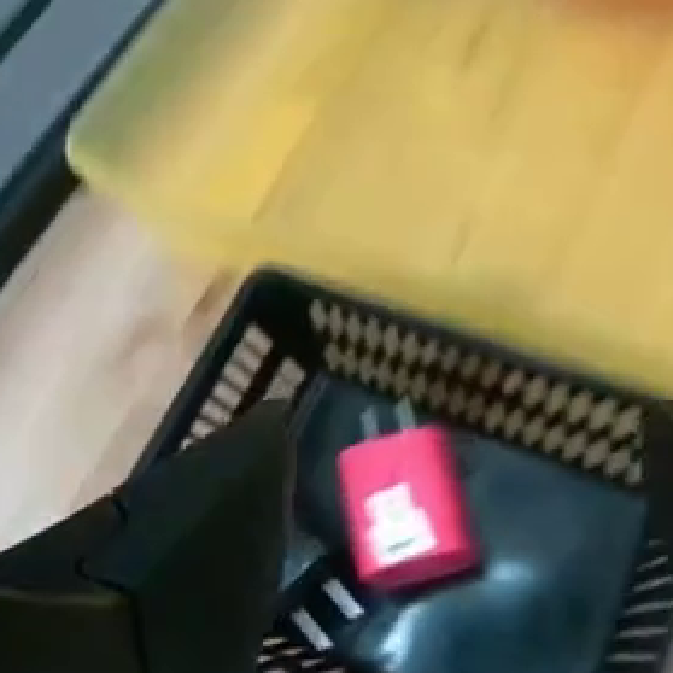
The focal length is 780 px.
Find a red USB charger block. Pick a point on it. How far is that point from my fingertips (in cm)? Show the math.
Where the fingertips would meet: at (475, 439), depth: about 11.0 cm
Red USB charger block: at (406, 512), depth: about 22.8 cm
Forward = object depth - fingertip depth = 22.8 - 11.0 = 11.8 cm
Right of the fingertips: about -0.9 cm
Down from the fingertips: about 4.2 cm
Distance = sqrt(forward^2 + right^2 + down^2) = sqrt(11.8^2 + (-0.9)^2 + 4.2^2) = 12.6 cm
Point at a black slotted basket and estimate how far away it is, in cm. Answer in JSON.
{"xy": [519, 647], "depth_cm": 23.6}
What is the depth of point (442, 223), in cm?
31.7
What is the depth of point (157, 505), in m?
0.073
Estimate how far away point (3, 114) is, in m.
1.698
